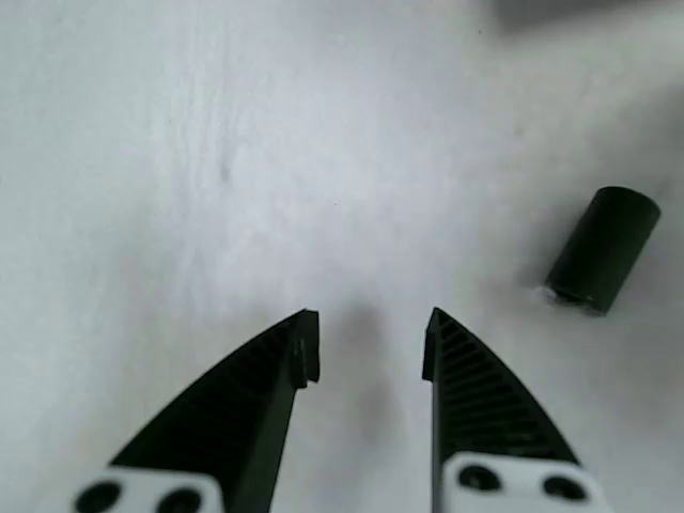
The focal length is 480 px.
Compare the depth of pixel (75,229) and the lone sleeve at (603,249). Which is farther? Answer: pixel (75,229)
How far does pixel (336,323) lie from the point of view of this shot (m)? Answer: approx. 0.158 meters
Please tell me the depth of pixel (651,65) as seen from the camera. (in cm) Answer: approx. 15.9 centimeters
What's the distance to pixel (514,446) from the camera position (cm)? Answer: approx. 8.3 centimeters
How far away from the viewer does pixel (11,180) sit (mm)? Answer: approx. 213 millimeters
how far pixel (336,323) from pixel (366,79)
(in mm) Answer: approx. 93 millimeters
